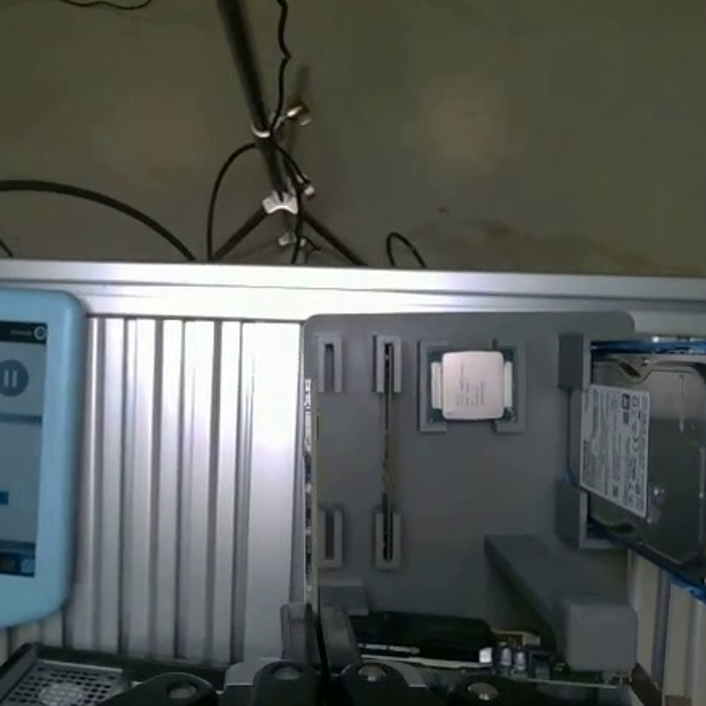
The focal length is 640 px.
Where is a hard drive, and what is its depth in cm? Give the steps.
Pixel: (677, 488)
Edges: (674, 573), (680, 353)
Apparent size = sqrt((680 - 674)^2 + (573 - 353)^2) = 220 px
Physical size: about 10.1 cm
Distance from the camera = focal length * physical size / apparent size = 640 * 10.1 / 220 = 29.4 cm
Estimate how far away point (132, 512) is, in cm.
43.3
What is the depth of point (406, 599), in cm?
41.3
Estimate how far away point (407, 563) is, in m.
0.41
